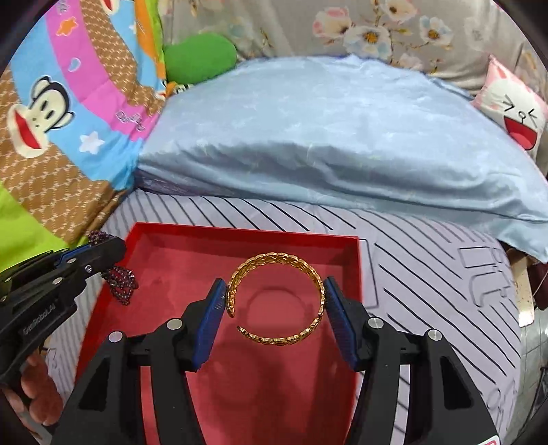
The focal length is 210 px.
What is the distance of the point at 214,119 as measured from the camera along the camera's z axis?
1.250 feet

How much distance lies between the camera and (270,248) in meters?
0.199

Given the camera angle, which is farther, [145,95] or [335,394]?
[145,95]

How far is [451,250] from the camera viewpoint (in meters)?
0.187

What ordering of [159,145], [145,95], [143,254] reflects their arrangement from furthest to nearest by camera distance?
[145,95] > [159,145] > [143,254]

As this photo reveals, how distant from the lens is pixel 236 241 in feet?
0.657

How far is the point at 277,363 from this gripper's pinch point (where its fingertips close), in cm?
7.8

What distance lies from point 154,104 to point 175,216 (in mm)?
458

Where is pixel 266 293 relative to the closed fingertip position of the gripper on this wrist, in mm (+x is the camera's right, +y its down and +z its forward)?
(-9, 23, 64)

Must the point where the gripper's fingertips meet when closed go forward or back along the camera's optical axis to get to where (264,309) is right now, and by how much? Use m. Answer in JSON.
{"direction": "forward", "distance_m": 0.055}

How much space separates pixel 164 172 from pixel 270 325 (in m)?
0.359

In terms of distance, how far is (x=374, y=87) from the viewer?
463 millimetres

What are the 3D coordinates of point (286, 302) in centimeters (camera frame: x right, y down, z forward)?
(1.0, 6.6, 18.6)

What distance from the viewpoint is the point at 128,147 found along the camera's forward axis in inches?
14.44

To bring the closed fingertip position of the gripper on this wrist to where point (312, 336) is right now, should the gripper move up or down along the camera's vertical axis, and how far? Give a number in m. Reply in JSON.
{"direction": "down", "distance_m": 0.054}

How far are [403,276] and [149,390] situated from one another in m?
0.281

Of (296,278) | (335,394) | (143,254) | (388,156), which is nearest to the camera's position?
(335,394)

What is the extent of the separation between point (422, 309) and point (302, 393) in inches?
5.30

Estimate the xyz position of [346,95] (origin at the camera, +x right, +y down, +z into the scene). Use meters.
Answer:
(0.170, -0.319, 0.409)

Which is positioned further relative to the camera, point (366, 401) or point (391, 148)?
point (391, 148)

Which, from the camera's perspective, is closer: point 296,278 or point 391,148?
point 296,278

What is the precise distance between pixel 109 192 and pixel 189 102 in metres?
0.361

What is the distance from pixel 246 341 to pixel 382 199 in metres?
0.283

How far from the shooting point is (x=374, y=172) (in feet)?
0.907

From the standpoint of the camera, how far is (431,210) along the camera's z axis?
0.943 feet

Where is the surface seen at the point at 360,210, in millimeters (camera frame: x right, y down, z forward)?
(103, -24, 241)

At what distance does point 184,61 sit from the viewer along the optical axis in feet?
1.987
